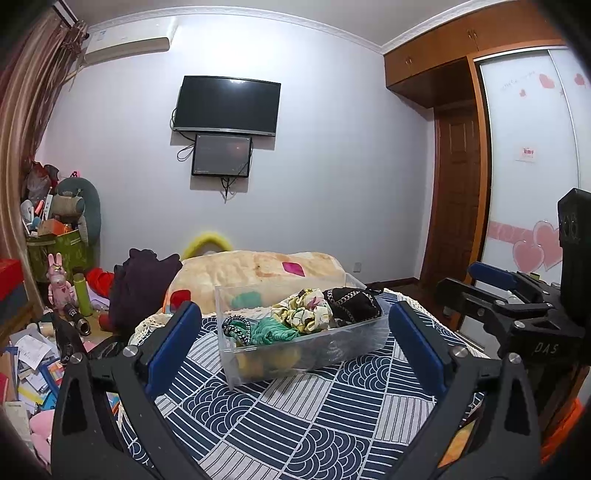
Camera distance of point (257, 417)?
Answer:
Its depth is about 0.20 meters.
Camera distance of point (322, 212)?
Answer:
Its depth is about 1.84 meters.
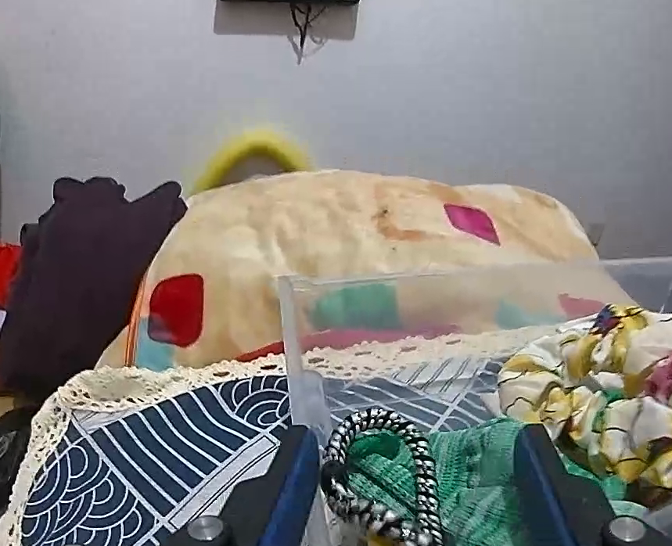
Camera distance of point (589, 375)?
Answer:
Its depth is about 0.16 meters.
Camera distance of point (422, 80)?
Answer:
Its depth is about 1.42 meters.
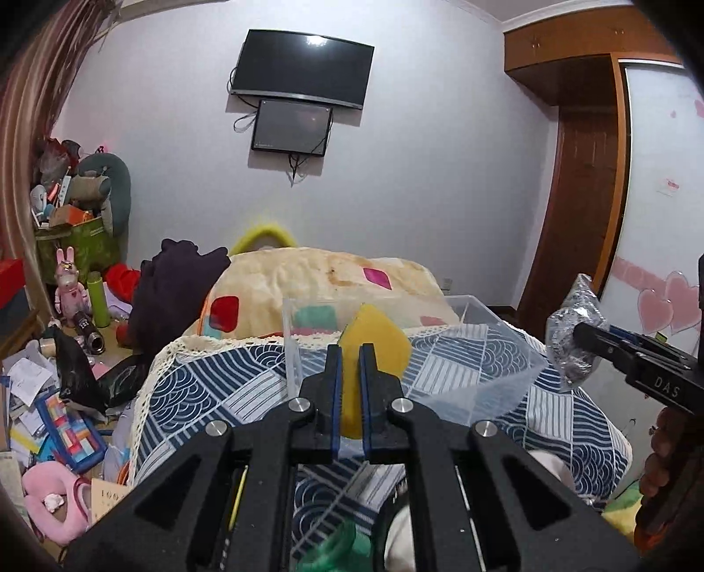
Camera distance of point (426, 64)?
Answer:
Its depth is about 1.27 meters.
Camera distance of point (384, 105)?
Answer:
Its depth is about 1.35 meters.
